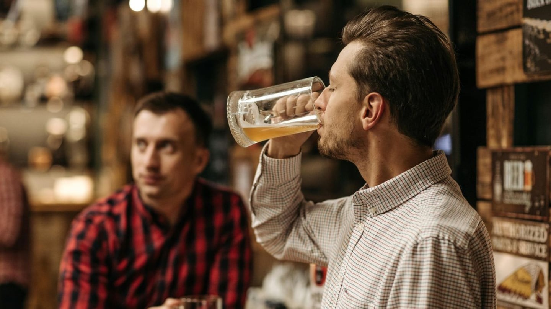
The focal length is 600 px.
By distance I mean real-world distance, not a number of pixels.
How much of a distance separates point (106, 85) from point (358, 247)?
6.27 metres

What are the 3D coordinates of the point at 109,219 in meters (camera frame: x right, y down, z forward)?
(-0.59, 0.23, 2.13)

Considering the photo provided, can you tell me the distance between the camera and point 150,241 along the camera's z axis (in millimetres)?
2146

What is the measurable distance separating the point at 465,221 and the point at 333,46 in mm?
1741

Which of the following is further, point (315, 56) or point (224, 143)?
point (224, 143)

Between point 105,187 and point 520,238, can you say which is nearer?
point 520,238

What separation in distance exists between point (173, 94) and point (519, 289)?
4.59 ft

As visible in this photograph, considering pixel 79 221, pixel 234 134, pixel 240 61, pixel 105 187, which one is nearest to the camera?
pixel 234 134

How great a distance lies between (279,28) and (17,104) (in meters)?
4.76

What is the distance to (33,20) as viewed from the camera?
7207 millimetres

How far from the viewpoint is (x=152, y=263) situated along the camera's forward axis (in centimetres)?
212

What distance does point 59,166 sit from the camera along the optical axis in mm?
6992

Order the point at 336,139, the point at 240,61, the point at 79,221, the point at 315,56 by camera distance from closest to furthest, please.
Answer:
the point at 336,139
the point at 79,221
the point at 315,56
the point at 240,61

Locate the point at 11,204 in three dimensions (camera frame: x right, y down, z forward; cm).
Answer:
(-151, 28, 343)

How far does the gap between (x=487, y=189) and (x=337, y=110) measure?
0.61 metres

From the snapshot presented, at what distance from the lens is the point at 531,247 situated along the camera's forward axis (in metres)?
1.48

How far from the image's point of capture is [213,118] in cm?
450

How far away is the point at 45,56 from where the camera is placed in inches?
277

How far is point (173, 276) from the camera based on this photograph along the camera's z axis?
211 cm

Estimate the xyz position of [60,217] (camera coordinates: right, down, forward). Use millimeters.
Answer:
(-1793, 524, 5000)

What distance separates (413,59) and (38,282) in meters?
4.46

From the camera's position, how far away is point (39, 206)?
497cm

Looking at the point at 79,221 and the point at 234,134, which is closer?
the point at 234,134
